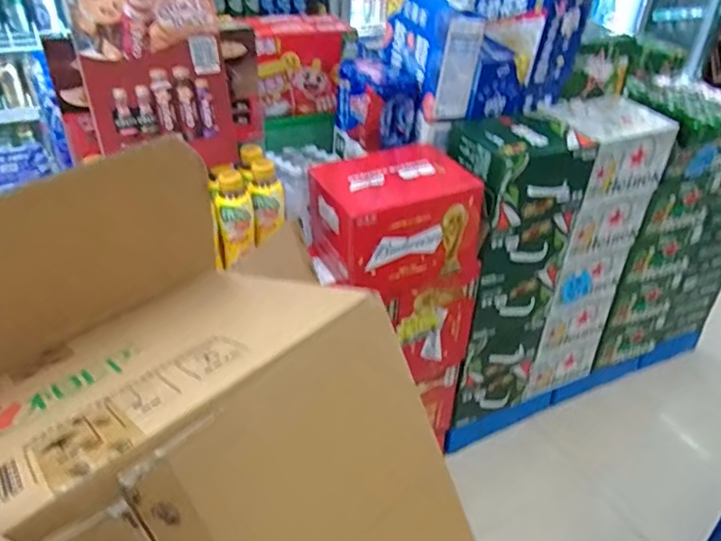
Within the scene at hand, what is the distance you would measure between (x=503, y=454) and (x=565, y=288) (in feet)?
1.832

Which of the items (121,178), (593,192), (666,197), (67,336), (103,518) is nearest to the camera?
(103,518)

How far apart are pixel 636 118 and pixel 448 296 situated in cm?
65.5

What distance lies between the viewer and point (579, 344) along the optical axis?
1.713m

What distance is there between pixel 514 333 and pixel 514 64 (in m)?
0.677

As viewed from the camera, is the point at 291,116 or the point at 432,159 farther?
the point at 291,116

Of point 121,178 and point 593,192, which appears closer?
point 121,178

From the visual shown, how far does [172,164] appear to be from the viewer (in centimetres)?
53.2

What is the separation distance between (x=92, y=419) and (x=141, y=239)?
0.221 metres

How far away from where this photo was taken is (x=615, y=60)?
143.4 cm

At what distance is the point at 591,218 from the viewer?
1407 millimetres

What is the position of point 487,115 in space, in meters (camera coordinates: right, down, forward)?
(0.301, -0.365, 1.342)

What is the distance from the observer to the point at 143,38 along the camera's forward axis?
0.893 metres

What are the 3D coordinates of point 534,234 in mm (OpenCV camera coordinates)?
(407, -85, 1325)

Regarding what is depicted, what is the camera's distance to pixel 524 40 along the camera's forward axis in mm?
1282

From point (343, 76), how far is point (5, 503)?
1208 mm

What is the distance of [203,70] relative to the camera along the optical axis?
94.0 centimetres

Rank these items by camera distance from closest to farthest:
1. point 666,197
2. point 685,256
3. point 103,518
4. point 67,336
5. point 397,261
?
point 103,518, point 67,336, point 397,261, point 666,197, point 685,256

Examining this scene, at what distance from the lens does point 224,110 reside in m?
0.987

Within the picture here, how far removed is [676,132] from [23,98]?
82.27 inches

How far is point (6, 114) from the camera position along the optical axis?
206.6 cm

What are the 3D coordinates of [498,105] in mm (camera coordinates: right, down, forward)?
(326, -388, 1339)

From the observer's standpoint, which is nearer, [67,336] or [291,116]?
[67,336]
